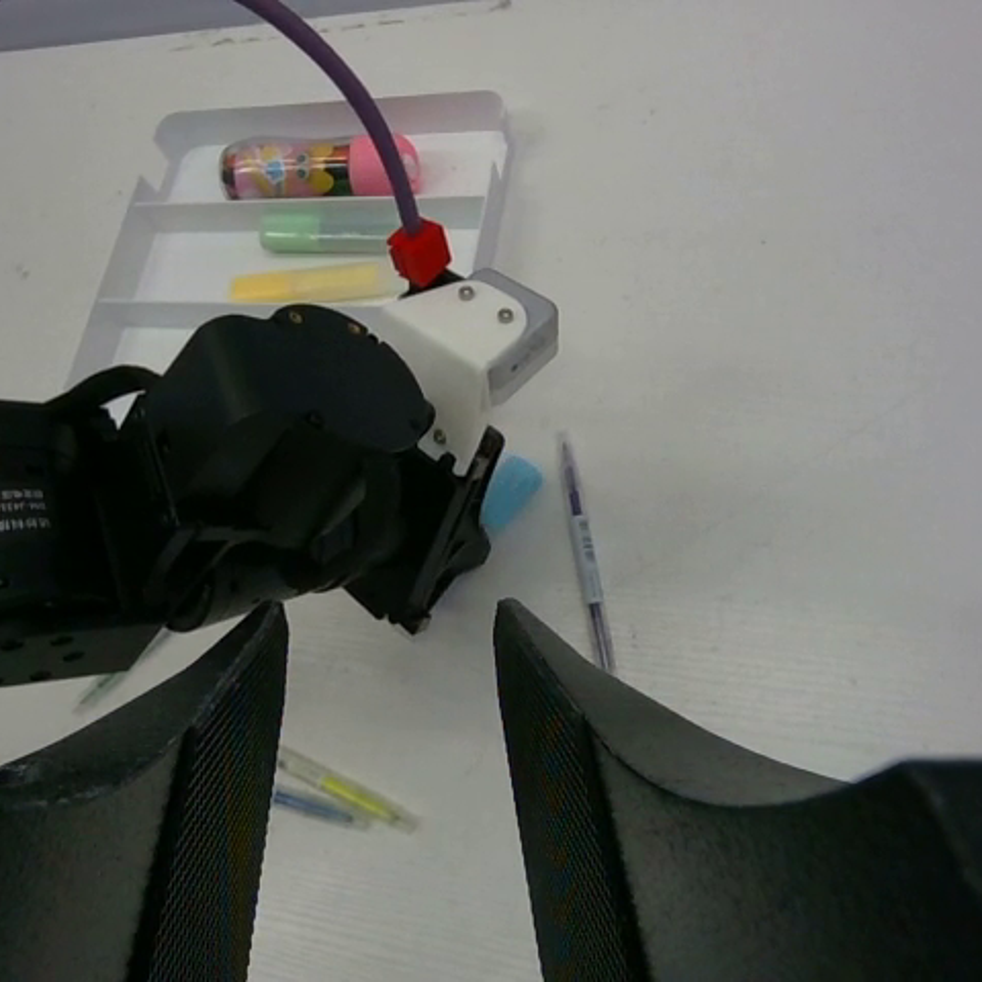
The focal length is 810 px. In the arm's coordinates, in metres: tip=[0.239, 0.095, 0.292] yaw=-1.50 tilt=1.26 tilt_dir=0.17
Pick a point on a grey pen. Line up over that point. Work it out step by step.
Grey pen: pixel (579, 532)
Where the gripper would land: (563, 734)
Error right in the picture ~ 0.016 m
Error up in the picture ~ 0.104 m
Picture right, in the arm's axes = (cos(yaw), sin(yaw)) = (cos(-1.50), sin(-1.50)) = (0.071, -0.997)
Picture up, in the arm's axes = (-sin(yaw), cos(yaw)) = (0.997, 0.071)
Move = error right * picture right + error up * picture up = 0.016 * (0.071, -0.997) + 0.104 * (0.997, 0.071) = (0.105, -0.009) m
Target = tip + move = (0.239, 0.095) + (0.105, -0.009) = (0.344, 0.086) m
Length of the move = sqrt(0.105**2 + (-0.009)**2) = 0.105 m
Lined up already (within 0.02 m)? 0.105 >= 0.02, so no
